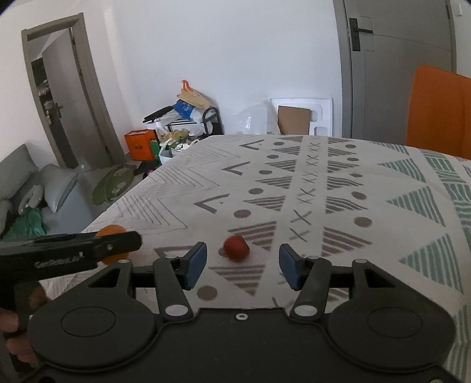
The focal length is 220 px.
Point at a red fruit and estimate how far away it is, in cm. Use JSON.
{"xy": [236, 247], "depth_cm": 18.8}
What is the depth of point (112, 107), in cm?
206.0
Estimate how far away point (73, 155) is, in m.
2.427
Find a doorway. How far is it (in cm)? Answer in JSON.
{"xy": [385, 37], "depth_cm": 89.4}
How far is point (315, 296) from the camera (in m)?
0.062
